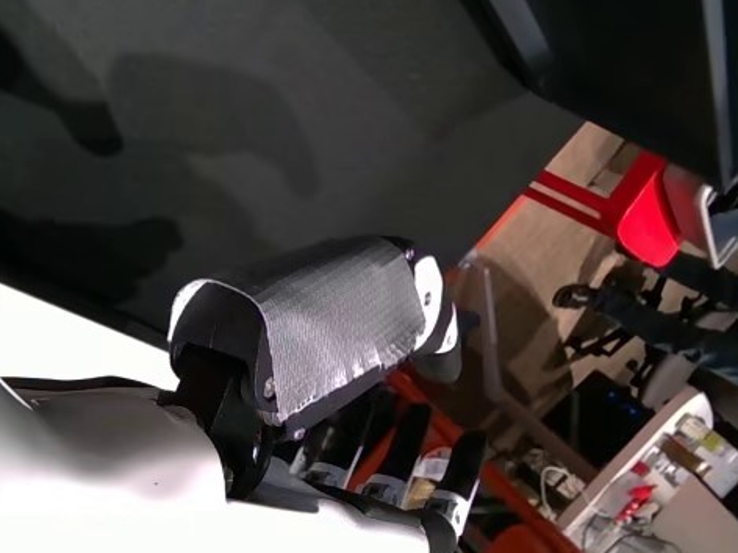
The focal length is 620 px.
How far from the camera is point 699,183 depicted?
1025 mm

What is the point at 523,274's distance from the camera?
196.1cm

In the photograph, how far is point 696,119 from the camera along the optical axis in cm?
24.8

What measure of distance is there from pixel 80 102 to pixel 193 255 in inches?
3.09

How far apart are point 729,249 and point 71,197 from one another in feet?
4.637

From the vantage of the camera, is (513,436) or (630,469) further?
(513,436)

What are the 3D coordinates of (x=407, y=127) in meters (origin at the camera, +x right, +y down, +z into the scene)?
(0.018, -0.070, 0.295)

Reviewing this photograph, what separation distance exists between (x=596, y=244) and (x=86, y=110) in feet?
7.277

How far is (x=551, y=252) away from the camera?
6.585 feet

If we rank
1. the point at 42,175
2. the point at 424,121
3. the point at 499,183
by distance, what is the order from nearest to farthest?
1. the point at 42,175
2. the point at 424,121
3. the point at 499,183

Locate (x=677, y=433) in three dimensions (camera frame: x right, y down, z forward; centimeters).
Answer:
(67.0, 34.2, 131.9)

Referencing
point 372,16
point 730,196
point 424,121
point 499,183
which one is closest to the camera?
point 372,16

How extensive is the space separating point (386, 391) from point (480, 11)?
1048 mm

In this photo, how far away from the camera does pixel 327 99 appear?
25.7 cm

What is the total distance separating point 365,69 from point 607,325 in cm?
275.4

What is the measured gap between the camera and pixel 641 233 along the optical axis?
1203 millimetres

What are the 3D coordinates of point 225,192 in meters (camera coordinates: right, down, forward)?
(-0.058, -0.033, 0.248)

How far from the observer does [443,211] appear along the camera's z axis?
0.351 m

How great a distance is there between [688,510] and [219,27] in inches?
54.27

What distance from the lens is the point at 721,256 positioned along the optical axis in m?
1.315

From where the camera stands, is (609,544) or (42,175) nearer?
(42,175)

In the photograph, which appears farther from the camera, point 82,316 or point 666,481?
point 666,481

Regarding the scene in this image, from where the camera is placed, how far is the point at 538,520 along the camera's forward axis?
105.1 cm
